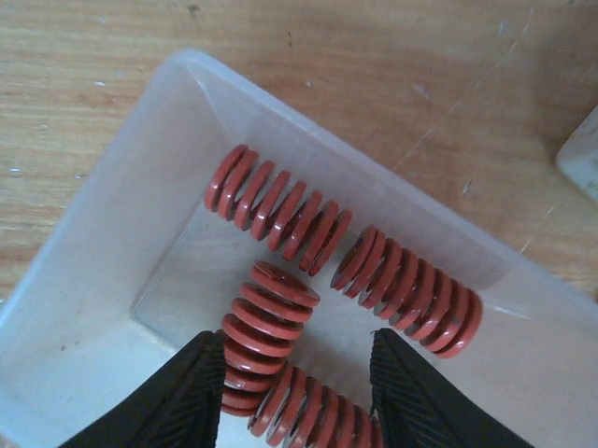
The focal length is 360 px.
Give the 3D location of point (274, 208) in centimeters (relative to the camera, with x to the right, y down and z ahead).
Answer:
(-0.8, -0.5, 14.1)

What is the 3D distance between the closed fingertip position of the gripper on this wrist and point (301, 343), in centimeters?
6.6

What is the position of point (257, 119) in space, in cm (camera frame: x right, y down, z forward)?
(-1.1, -2.9, 10.2)

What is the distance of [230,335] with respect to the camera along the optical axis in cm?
13.2

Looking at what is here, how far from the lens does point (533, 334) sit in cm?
16.1

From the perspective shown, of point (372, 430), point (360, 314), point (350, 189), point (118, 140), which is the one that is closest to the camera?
point (118, 140)

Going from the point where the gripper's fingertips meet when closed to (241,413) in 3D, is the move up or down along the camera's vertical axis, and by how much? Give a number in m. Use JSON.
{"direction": "down", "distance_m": 0.036}

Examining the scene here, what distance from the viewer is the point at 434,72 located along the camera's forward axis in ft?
0.536

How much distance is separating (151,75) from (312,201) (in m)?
0.098

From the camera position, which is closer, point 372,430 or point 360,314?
point 372,430

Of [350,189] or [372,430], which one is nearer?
[350,189]

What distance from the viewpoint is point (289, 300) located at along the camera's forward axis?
135mm

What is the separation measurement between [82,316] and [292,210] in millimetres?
82

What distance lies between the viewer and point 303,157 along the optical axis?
0.110 meters

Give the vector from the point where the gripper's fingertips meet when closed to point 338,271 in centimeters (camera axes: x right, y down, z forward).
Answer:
(1.5, -1.4, 4.3)

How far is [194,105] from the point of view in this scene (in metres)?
0.104

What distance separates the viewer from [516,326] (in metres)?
0.161

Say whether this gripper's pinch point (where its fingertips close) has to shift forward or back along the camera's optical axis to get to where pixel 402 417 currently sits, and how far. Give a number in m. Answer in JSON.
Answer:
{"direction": "back", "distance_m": 0.018}

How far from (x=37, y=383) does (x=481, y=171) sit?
0.602 feet

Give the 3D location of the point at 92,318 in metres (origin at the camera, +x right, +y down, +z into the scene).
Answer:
(-0.075, 0.036, 0.133)

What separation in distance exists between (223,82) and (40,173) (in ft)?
0.396

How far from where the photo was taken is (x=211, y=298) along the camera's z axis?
16.0cm

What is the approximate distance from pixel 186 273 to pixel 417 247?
9.8 cm

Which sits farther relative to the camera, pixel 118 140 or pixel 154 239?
pixel 154 239

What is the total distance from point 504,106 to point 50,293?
19.0cm

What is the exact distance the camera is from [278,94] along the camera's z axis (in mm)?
163

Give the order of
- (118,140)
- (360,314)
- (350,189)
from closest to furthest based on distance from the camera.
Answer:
1. (118,140)
2. (350,189)
3. (360,314)
